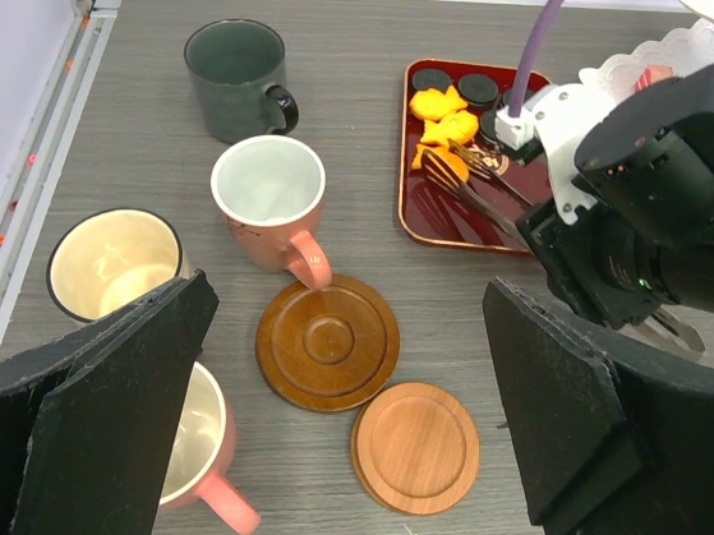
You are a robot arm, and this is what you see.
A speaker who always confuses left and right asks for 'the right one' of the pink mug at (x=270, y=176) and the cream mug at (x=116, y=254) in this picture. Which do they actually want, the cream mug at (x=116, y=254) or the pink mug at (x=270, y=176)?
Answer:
the cream mug
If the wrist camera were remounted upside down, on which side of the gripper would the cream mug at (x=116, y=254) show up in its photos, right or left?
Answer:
right
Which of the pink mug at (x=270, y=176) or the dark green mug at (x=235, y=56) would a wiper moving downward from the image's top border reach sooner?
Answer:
the dark green mug
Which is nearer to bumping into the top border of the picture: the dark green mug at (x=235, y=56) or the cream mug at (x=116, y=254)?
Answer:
the dark green mug
